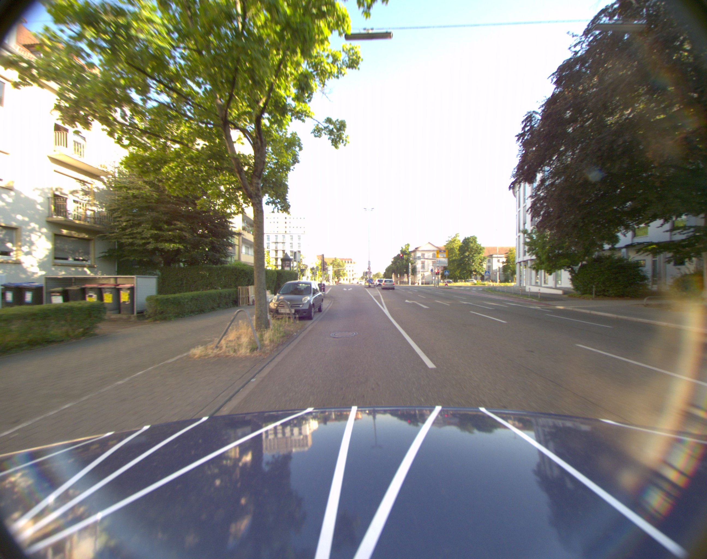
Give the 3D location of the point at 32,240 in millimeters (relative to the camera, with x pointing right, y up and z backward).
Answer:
(-13989, 1830, -10780)

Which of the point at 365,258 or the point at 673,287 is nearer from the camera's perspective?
the point at 673,287

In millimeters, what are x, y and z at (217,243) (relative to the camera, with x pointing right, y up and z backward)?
(-8034, 2245, -14519)

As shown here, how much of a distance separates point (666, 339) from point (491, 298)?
15212 millimetres

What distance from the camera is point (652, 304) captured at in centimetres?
1493

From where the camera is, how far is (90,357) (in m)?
5.24

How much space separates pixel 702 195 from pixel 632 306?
646 cm

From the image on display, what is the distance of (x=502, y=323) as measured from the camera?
9.12 meters

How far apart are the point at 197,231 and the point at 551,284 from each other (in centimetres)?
3663

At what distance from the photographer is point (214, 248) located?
15.2 meters

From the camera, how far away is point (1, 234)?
996 cm

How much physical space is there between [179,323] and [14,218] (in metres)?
8.65

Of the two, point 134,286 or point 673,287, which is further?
point 673,287

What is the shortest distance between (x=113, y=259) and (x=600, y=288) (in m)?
32.3

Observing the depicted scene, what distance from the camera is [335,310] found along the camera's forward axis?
1371cm

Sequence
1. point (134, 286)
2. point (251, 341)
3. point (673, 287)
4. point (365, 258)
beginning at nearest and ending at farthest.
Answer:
1. point (251, 341)
2. point (134, 286)
3. point (673, 287)
4. point (365, 258)

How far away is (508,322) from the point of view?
30.5 feet

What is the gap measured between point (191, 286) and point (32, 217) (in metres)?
6.54

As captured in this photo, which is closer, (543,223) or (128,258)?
(128,258)

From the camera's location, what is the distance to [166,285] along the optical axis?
14.2m

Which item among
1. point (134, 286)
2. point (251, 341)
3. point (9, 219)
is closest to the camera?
point (251, 341)

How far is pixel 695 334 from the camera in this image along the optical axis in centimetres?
777

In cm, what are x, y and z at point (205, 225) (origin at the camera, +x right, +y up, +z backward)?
(-857, 329, -1428)
